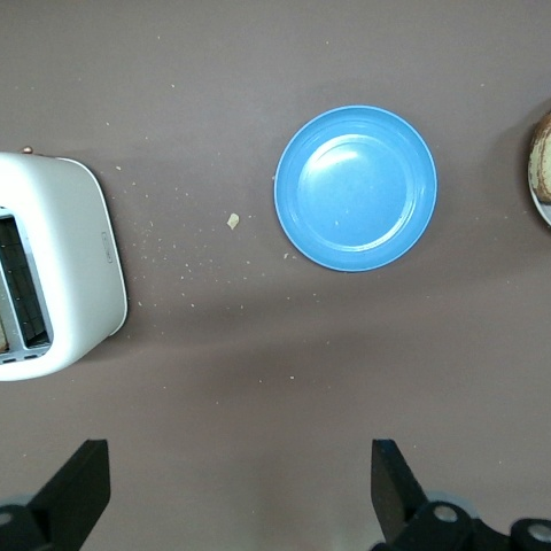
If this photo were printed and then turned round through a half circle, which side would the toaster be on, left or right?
right
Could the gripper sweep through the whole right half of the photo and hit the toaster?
no
